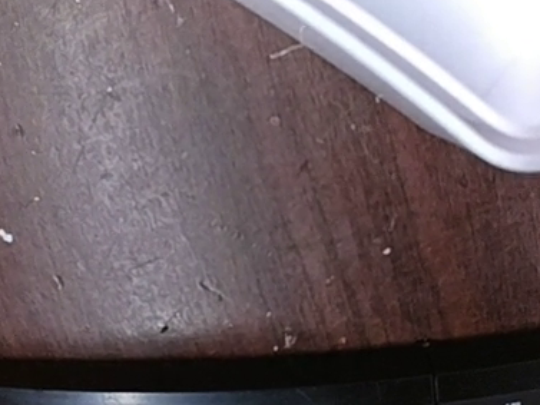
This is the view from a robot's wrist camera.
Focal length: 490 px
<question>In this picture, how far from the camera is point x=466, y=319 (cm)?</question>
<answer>10.0 cm.</answer>
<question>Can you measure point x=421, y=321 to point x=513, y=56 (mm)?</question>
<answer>60 mm.</answer>
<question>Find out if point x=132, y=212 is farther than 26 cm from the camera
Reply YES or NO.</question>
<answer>NO.</answer>
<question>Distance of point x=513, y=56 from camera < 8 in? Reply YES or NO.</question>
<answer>YES.</answer>
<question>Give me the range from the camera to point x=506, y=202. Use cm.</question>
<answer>9.3 cm.</answer>
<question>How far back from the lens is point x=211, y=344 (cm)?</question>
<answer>11.0 cm.</answer>
